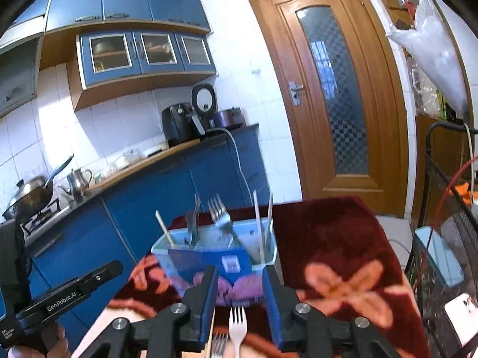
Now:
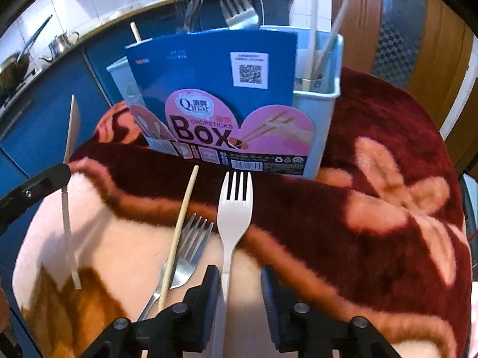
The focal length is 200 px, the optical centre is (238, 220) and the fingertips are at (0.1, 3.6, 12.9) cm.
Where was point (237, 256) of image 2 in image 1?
[242, 348]
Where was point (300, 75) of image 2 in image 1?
[258, 248]
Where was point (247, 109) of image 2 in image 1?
[233, 279]
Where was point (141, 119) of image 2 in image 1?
[177, 283]
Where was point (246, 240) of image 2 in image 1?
[246, 340]
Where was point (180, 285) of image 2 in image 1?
out of view
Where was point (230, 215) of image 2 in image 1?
[235, 330]
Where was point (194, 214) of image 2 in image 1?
[216, 332]
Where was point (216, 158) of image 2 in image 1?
[223, 302]
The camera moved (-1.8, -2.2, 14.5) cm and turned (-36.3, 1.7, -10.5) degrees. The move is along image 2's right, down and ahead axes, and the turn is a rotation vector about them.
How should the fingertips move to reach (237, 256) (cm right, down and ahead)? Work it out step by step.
Same point in image 1: (242, 348)
Lens distortion: too large to triangulate
Estimated depth ≈ 13.3 cm
Right of the camera = (x - centre x) · depth / focal length = (237 - 238) · 13.3 / 200 = -0.1 cm
Down from the camera = (y - centre y) · depth / focal length = (256 - 220) · 13.3 / 200 = 2.4 cm
Offset = (right, down, depth) - fingertips = (-0.1, 2.4, 13.3) - (0.1, 3.6, 12.9) = (-0.2, -1.2, 0.4) cm
Between the fingers? maybe
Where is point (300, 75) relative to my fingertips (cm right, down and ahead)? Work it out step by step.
Same point in image 1: (258, 248)
Lens distortion: too large to triangulate
Estimated depth ≈ 12.4 cm
Right of the camera ≈ 5.0 cm
Down from the camera ≈ -11.7 cm
Offset = (right, down, depth) - fingertips = (5.0, -11.7, 12.4) - (0.1, 3.6, 12.9) = (4.9, -15.3, -0.5) cm
Between the fingers? no
